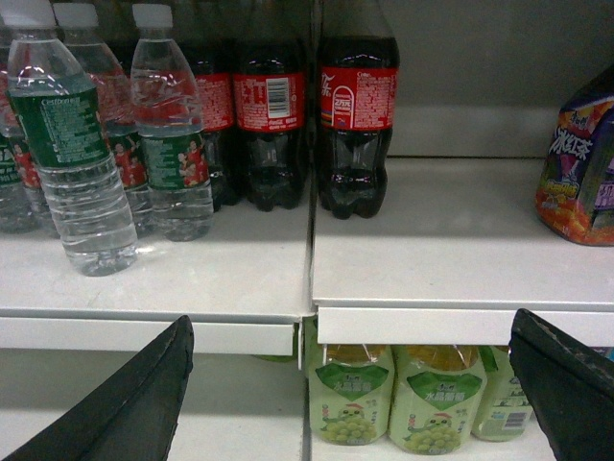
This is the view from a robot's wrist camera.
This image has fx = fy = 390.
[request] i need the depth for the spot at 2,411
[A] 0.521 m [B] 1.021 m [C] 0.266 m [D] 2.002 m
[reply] A
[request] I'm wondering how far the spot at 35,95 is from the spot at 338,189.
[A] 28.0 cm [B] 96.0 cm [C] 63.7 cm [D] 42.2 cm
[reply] A
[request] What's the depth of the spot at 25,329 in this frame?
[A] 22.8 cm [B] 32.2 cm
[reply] B
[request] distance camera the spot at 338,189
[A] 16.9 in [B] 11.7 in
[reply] A
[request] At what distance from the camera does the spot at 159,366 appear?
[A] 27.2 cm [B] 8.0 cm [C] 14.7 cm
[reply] B
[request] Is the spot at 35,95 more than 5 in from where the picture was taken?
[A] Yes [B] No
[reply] A
